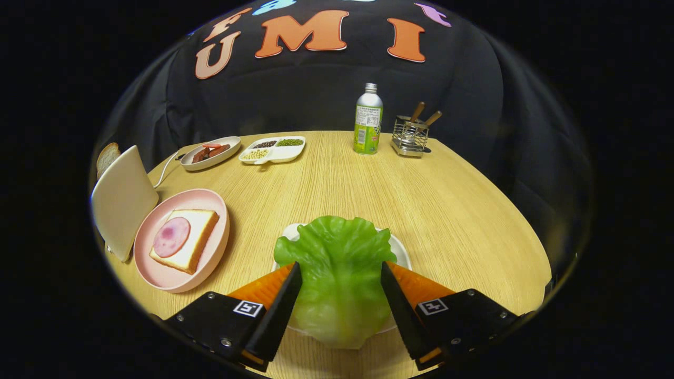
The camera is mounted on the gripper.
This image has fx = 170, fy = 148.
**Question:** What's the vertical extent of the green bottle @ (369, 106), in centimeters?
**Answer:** 19.9

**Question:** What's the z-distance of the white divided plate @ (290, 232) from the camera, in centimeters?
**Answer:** 20.8

